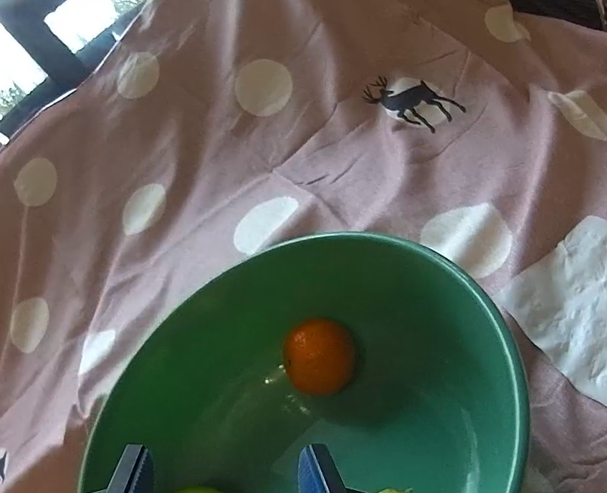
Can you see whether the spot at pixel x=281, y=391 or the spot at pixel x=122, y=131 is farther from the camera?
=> Of the spot at pixel x=281, y=391 and the spot at pixel x=122, y=131, the more distant from the viewpoint is the spot at pixel x=122, y=131.
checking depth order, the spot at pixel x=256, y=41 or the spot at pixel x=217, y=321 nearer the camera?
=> Comparing the spot at pixel x=256, y=41 with the spot at pixel x=217, y=321, the nearer to the camera is the spot at pixel x=217, y=321.
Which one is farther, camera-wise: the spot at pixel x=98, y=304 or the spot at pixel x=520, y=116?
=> In terms of distance to the camera, between the spot at pixel x=98, y=304 and the spot at pixel x=520, y=116 the larger belongs to the spot at pixel x=98, y=304.
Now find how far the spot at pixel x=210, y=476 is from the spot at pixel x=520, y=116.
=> The spot at pixel x=520, y=116 and the spot at pixel x=210, y=476 sit about 386 mm from each other.
